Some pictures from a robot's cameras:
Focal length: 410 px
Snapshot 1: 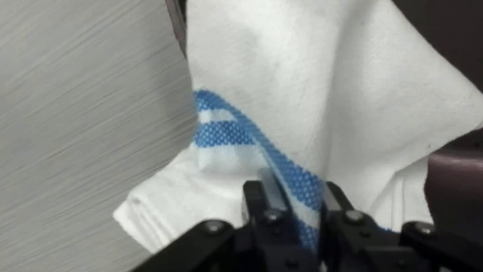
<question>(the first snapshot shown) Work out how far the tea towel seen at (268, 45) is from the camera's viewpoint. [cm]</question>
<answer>15.2</answer>
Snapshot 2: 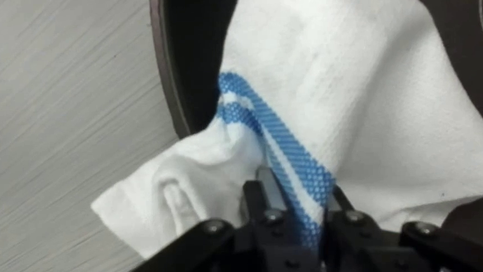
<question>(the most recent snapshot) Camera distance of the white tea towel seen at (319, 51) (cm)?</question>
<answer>14.9</answer>
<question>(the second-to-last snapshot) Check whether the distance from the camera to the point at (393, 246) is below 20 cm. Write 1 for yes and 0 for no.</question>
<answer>1</answer>
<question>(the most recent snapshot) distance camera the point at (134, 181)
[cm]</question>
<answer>17.9</answer>
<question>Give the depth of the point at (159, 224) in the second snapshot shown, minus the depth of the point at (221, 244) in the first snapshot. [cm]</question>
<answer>6.2</answer>
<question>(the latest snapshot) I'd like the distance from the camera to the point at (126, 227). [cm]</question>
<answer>17.8</answer>
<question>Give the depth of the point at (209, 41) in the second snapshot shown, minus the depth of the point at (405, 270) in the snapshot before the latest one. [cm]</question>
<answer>9.1</answer>
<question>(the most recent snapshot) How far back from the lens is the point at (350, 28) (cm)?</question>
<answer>14.8</answer>
